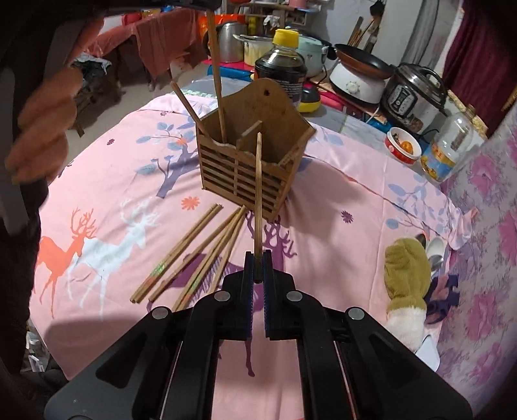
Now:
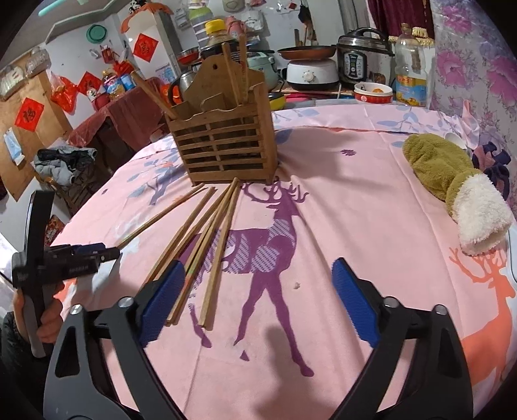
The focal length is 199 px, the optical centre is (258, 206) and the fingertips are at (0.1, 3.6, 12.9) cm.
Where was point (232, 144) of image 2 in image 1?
[252, 185]
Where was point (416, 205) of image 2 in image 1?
[367, 293]
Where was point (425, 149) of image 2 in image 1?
[402, 261]
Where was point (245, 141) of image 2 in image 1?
[265, 190]
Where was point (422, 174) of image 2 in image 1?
[387, 274]
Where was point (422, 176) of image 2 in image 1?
[387, 275]
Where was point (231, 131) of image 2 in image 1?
[255, 177]
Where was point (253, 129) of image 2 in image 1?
[276, 187]
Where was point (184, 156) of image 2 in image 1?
[202, 166]
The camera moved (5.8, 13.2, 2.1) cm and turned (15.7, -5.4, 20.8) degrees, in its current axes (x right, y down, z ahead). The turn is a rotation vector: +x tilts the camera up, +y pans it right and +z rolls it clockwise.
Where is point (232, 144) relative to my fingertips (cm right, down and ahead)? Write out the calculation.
In image 1: (252, 185)
Lens distortion: small
With the camera's turn undone = (252, 185) rotated by (-15.7, 5.4, -20.8) degrees = (273, 239)
Parallax in y = 239 − 144 = 95 px
Pixels from centre = 239 − 206 = 33 px
Depth = (focal length × move down − pixels from centre × move ahead) / parallax = (199 × 13.2 − 33 × 2.1) / 95 = (2626.8 − 69.3) / 95 = 2557.5 / 95 = 26.9 cm
Right of the camera ≈ -3.7 cm
Down from the camera ≈ -8.7 cm
Offset = (right, down, depth) − fingertips = (-3.7, -8.7, 26.9) − (0.1, 3.6, 12.9) = (-3.8, -12.3, 14.0) cm
Would the fingertips close on that exact spot? no
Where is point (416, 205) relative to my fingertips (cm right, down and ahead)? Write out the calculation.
In image 1: (367, 293)
Lens distortion: too large to triangulate
Depth by eye ≈ 18.7 cm
Right of the camera ≈ 19.2 cm
Down from the camera ≈ -0.1 cm
Offset = (right, down, depth) − fingertips = (19.2, -0.1, 18.7) − (0.1, 3.6, 12.9) = (19.1, -3.7, 5.8) cm
Would the fingertips close on that exact spot? no
